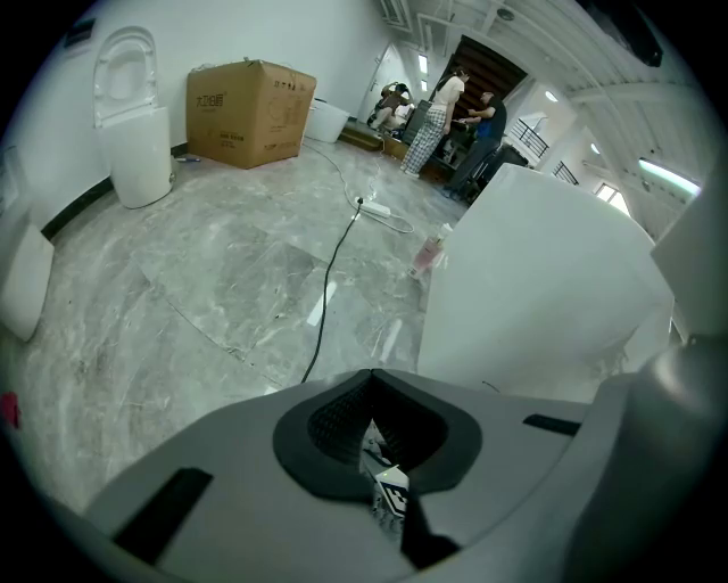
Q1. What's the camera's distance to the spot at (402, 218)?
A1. Close to 103.9 cm.

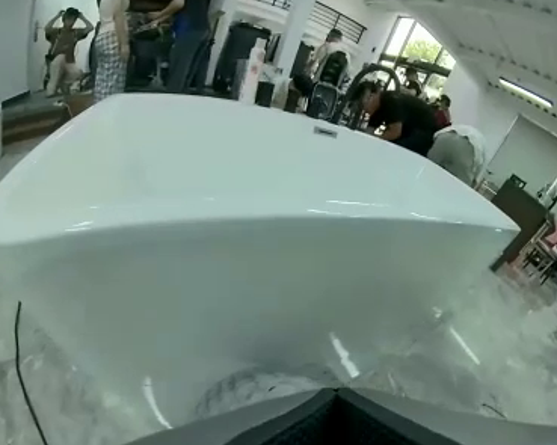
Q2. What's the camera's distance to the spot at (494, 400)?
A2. Close to 48.7 cm.

